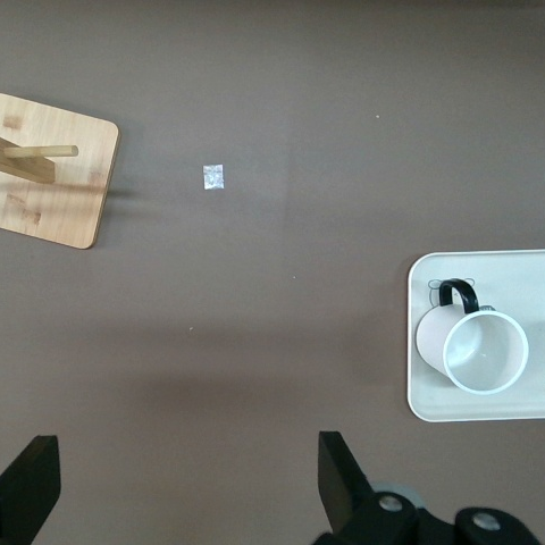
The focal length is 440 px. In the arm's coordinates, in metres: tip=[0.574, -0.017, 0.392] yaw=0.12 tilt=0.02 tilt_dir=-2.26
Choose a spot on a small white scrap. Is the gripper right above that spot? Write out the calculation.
Small white scrap: at (211, 170)
Where the gripper would land: (215, 295)
Gap right in the picture ~ 0.000 m
Gap up in the picture ~ 0.155 m
Picture right, in the arm's axes = (cos(yaw), sin(yaw)) = (cos(0.12), sin(0.12)) = (0.993, 0.120)
Picture up, in the arm's axes = (-sin(yaw), cos(yaw)) = (-0.120, 0.993)
Move = gap right * picture right + gap up * picture up = 0.000 * (0.993, 0.120) + 0.155 * (-0.120, 0.993) = (-0.019, 0.154) m
Target = tip + move = (0.574, -0.017) + (-0.019, 0.154) = (0.555, 0.137) m
Length of the move = sqrt((-0.019)**2 + 0.154**2) = 0.155 m
Lined up (within 0.02 m)? 0.155 >= 0.02, so no
